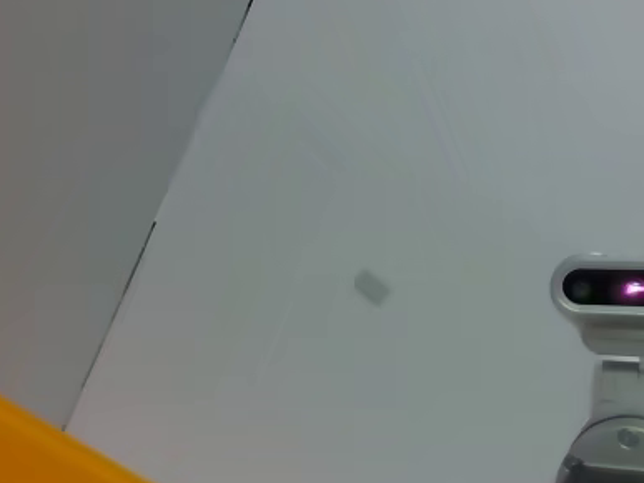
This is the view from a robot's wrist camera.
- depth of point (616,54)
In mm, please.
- 836 mm
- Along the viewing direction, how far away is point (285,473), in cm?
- 87.0 cm
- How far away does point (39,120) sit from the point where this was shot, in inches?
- 25.0 in
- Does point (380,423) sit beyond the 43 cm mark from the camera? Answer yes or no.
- yes
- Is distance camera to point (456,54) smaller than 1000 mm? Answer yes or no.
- yes
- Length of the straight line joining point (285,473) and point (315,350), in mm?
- 110 mm
